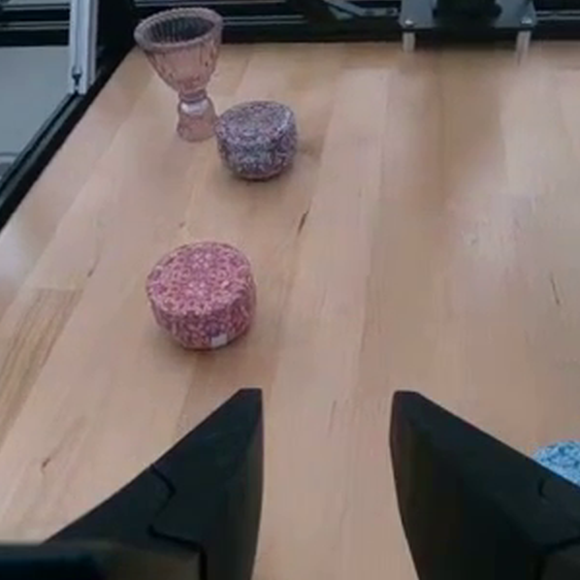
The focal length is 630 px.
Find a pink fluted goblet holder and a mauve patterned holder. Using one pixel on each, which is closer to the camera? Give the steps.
Pink fluted goblet holder: pixel (181, 32), depth ≈ 51.4 cm
Mauve patterned holder: pixel (202, 284), depth ≈ 36.2 cm
Depths: 36.2 < 51.4
Closer to the camera: mauve patterned holder
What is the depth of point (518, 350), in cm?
35.6
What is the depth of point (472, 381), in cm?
34.5
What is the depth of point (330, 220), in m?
0.45
